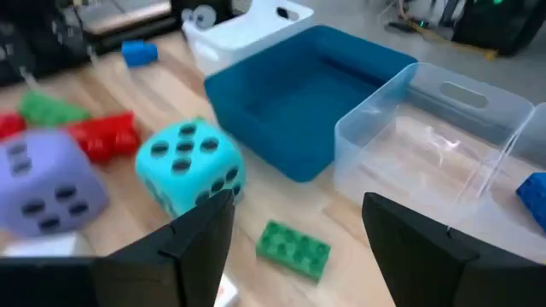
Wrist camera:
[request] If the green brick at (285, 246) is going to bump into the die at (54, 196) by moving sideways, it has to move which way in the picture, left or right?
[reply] Left
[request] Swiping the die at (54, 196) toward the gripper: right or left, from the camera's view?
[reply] Right
